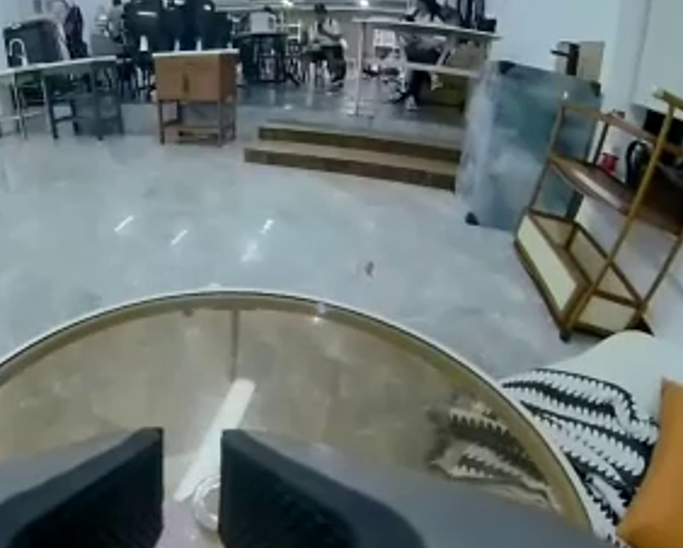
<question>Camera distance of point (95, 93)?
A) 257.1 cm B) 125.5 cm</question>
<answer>A) 257.1 cm</answer>
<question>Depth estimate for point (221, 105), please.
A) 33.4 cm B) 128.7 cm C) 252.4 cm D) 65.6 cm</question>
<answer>C) 252.4 cm</answer>
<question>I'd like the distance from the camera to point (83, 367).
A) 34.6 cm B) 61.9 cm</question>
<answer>A) 34.6 cm</answer>
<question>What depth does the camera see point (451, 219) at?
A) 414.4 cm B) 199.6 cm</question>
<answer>B) 199.6 cm</answer>
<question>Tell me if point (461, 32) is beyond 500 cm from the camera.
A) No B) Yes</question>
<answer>A) No</answer>
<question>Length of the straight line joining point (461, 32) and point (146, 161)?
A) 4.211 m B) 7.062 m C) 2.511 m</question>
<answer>C) 2.511 m</answer>
